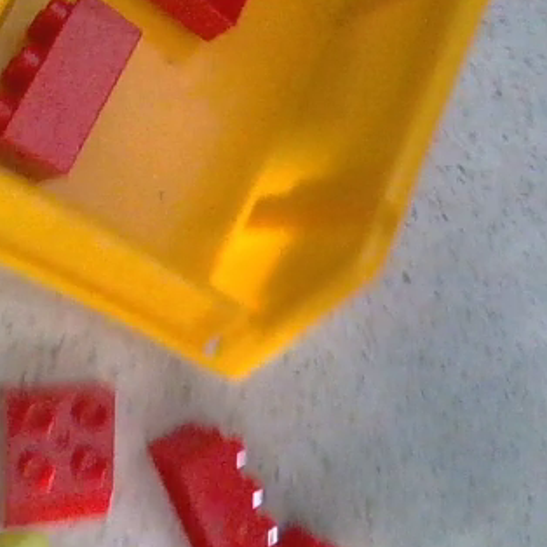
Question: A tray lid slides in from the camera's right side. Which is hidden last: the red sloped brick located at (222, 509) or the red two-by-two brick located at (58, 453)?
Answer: The red two-by-two brick.

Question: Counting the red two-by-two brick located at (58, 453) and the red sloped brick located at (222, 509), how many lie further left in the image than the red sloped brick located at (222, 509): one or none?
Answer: One.

